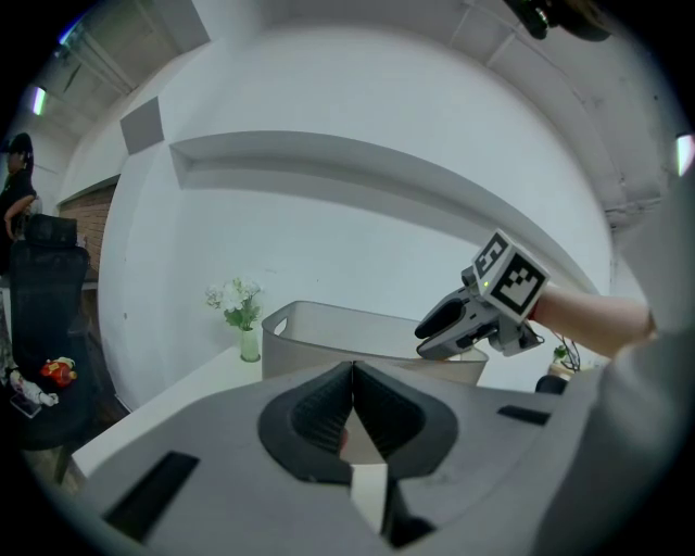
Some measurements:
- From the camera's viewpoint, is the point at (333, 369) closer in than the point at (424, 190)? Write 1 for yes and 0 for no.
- 1
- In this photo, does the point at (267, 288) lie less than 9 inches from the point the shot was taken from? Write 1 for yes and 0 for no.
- 0
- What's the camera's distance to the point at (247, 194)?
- 21.2 inches
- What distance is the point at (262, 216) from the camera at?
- 21.4 inches
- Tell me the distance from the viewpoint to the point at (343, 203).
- 22.2 inches
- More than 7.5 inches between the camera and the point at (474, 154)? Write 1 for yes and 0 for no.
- 1
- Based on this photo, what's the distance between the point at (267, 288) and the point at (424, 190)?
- 28.0 inches
